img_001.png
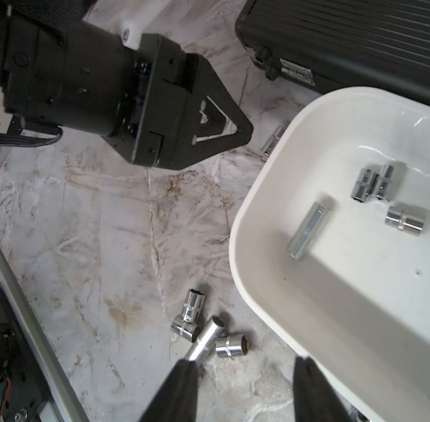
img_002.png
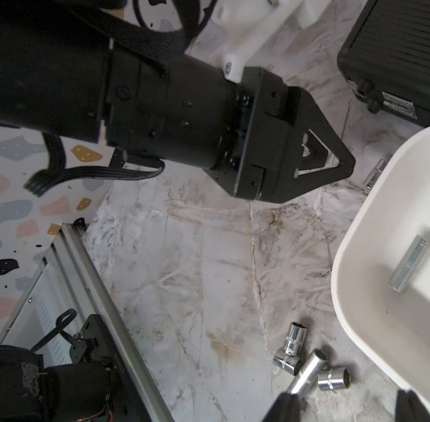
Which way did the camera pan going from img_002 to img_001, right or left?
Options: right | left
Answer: right
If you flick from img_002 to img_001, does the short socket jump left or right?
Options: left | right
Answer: left
